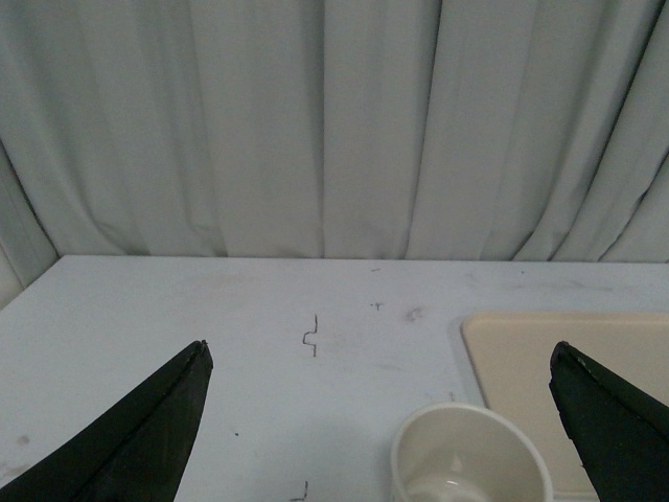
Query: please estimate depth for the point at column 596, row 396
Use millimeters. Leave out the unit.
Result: 83
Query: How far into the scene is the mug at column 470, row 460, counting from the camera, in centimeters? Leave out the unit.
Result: 31.9
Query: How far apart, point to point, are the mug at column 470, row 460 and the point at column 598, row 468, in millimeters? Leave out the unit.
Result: 267
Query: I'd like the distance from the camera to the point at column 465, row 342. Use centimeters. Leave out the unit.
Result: 47.2
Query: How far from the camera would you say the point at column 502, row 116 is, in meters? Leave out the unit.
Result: 0.473
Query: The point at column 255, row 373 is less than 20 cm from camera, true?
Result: Nope.
